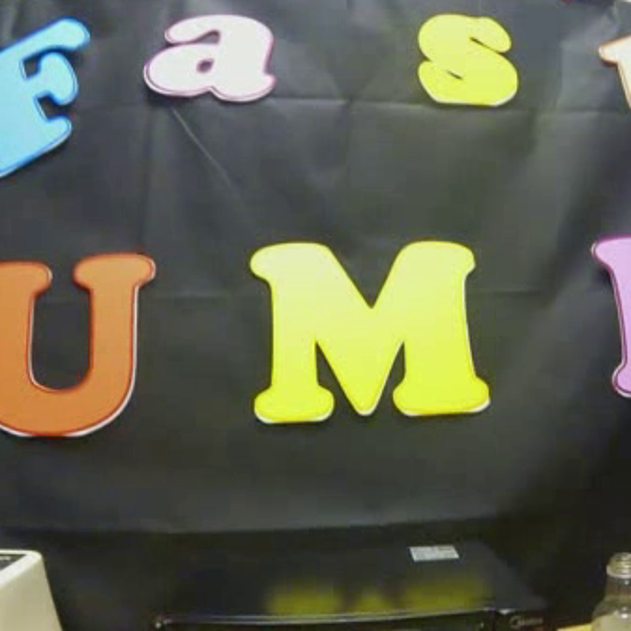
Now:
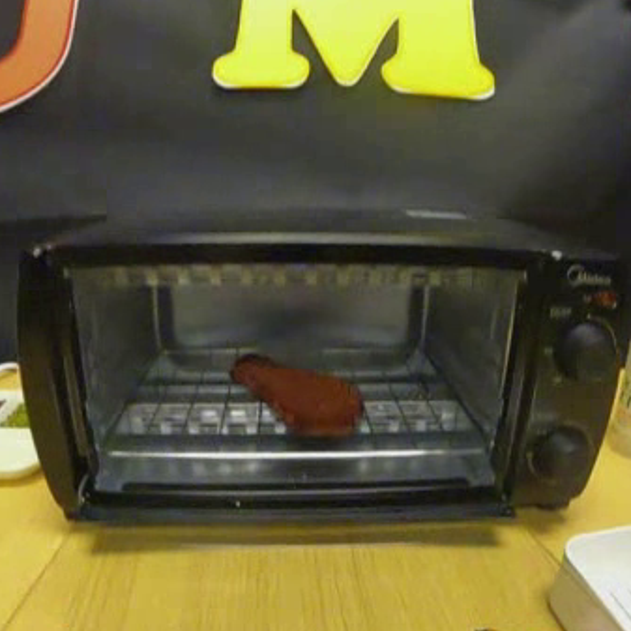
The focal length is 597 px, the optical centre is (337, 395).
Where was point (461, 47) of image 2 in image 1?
[459, 362]
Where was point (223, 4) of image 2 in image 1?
[257, 337]
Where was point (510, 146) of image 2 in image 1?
[507, 443]
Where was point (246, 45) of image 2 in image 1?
[280, 381]
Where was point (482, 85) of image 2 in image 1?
[478, 398]
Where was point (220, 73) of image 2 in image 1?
[260, 410]
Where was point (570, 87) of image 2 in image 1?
[555, 376]
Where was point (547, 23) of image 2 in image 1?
[532, 316]
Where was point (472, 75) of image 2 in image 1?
[470, 390]
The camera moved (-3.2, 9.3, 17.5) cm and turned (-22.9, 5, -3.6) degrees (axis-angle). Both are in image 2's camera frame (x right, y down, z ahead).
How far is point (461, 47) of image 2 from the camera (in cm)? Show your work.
In image 1: (459, 362)
Lens distortion: too large to triangulate
Estimated depth ≈ 57.6 cm
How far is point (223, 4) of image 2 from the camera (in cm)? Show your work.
In image 1: (257, 337)
Lens distortion: too large to triangulate
Estimated depth ≈ 52.6 cm
